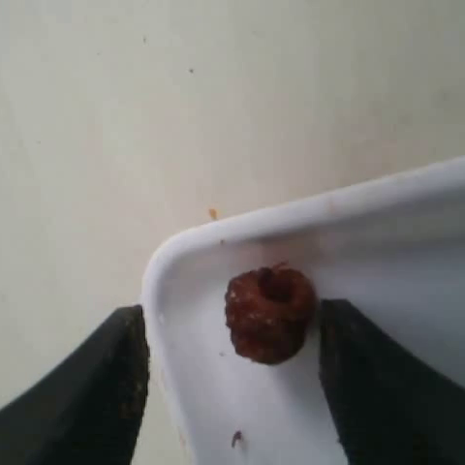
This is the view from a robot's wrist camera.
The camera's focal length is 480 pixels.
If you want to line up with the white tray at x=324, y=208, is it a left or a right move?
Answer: Right.
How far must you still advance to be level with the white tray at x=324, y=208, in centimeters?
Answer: 1.1 centimeters.
